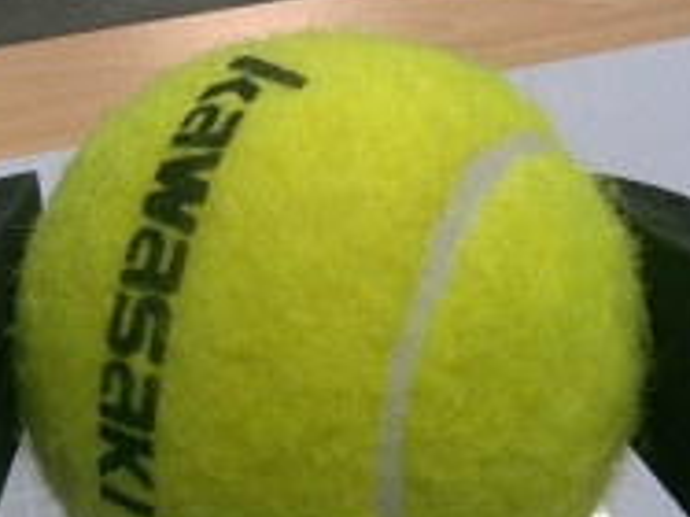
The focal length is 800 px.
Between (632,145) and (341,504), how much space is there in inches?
11.90

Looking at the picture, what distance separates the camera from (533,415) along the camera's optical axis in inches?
2.90

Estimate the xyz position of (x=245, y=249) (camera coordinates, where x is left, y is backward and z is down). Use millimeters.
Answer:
(9, -70, -1)

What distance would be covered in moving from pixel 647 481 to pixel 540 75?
188 mm

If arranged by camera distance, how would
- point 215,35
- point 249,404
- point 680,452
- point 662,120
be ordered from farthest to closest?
point 215,35
point 662,120
point 680,452
point 249,404

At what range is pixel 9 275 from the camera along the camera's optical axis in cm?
8.9

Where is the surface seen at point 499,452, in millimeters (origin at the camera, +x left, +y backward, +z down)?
(-14, -73, 17)

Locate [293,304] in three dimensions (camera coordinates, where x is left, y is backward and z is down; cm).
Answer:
(0.5, -6.9, 0.4)

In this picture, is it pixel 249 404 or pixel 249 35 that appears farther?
pixel 249 35

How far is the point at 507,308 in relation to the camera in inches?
2.84

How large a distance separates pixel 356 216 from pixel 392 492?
2.5 cm

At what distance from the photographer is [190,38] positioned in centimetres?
39.4

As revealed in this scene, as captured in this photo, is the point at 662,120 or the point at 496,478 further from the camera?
the point at 662,120

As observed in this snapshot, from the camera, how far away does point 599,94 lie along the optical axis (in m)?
0.360

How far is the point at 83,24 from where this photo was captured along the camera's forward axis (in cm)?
138.9

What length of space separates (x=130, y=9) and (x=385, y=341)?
4.862 ft

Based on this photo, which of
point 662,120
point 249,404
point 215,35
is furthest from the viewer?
point 215,35

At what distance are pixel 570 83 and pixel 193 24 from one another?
182 mm

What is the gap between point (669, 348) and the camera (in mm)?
95

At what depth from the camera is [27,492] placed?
22.3cm

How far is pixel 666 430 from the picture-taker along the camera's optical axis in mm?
96

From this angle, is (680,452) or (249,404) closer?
(249,404)
